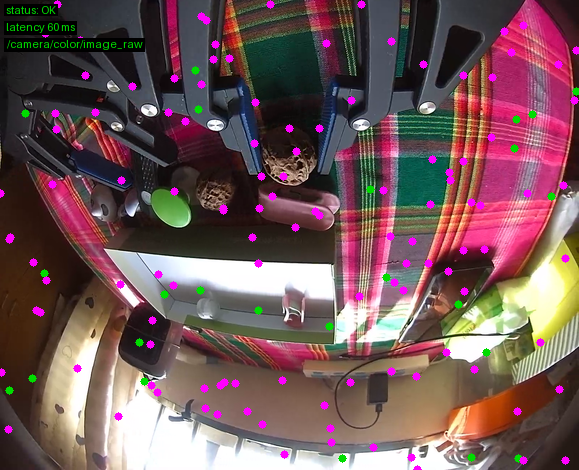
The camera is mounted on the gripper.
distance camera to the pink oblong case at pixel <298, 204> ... 12 centimetres
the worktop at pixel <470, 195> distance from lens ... 12 centimetres
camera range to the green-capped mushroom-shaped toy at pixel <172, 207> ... 13 centimetres
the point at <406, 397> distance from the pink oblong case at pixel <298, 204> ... 54 centimetres
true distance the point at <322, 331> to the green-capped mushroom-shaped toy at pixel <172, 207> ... 20 centimetres
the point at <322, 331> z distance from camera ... 23 centimetres
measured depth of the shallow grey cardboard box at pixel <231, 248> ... 15 centimetres
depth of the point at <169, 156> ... 12 centimetres
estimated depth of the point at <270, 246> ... 15 centimetres
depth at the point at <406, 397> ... 34 centimetres
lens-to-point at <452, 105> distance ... 9 centimetres
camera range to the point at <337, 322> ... 25 centimetres
